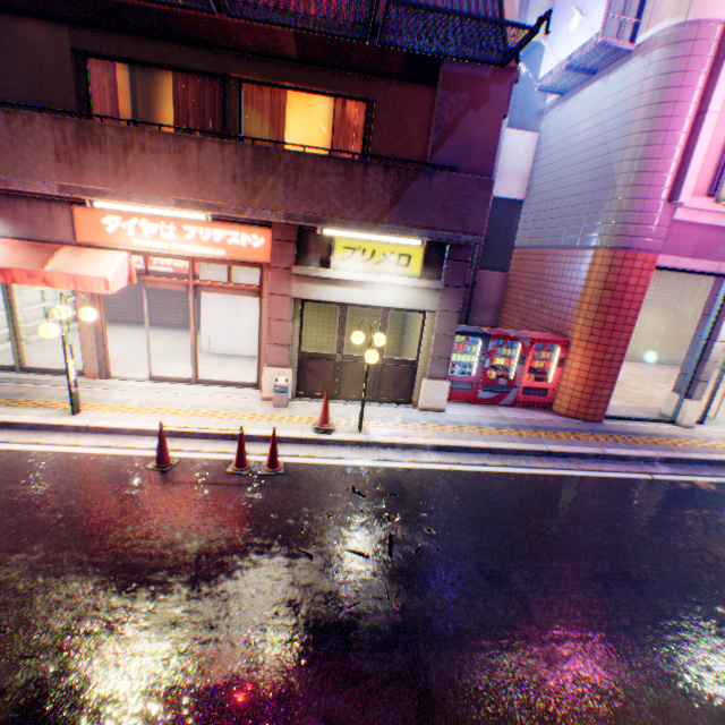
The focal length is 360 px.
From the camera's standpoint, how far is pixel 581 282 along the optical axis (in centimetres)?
963

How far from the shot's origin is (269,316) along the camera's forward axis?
8438 mm

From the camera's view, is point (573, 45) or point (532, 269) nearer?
point (573, 45)

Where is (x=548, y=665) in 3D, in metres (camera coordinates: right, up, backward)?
(2.00, -3.25, -3.89)

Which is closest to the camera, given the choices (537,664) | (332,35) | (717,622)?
(537,664)

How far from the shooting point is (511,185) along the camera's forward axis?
1270 cm

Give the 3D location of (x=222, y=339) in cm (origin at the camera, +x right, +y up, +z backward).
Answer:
(-460, 76, -1193)

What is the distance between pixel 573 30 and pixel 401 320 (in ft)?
28.4

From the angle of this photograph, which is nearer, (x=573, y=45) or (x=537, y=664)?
(x=537, y=664)

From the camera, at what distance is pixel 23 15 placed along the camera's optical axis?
22.1 ft

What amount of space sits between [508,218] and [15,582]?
15.9 meters

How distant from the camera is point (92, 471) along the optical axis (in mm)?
6070

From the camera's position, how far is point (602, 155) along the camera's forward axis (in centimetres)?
925

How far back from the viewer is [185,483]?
19.9 feet

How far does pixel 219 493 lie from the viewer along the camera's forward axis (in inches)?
233

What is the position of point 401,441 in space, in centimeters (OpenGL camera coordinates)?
(84, -169, -780)

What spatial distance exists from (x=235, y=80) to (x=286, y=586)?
921cm

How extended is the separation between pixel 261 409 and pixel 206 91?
695cm

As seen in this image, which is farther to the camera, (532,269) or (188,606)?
(532,269)

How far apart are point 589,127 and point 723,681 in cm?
1164

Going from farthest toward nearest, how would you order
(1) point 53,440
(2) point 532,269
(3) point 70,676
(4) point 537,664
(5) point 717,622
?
(2) point 532,269
(1) point 53,440
(5) point 717,622
(4) point 537,664
(3) point 70,676

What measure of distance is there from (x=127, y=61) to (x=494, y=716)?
11.7 meters

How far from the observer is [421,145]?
26.3ft
